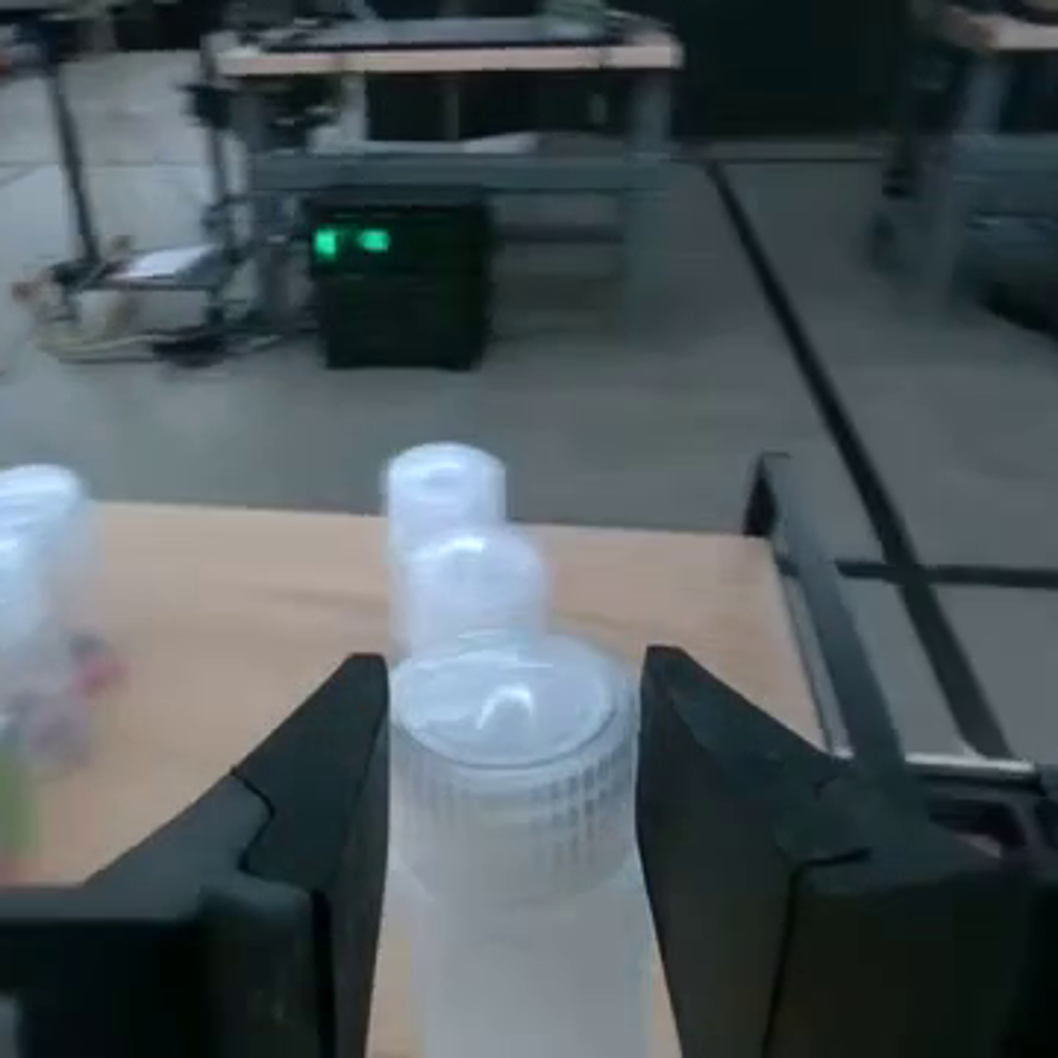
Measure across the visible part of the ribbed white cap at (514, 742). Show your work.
True size ~ 3.1 cm
Edges: (514, 639), (514, 900)
Size in the image = 900 - 639 = 261 px
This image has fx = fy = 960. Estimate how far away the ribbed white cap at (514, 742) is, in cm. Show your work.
Depth = focal length * true size / size in the image = 960 * 3.1 / 261 = 11.4 cm
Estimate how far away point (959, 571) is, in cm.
183.4
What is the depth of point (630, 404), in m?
2.58
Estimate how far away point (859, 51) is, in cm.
372.7
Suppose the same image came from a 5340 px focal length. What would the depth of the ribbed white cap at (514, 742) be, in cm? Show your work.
Depth = focal length * true size / size in the image = 5340 * 3.1 / 261 = 63.4 cm
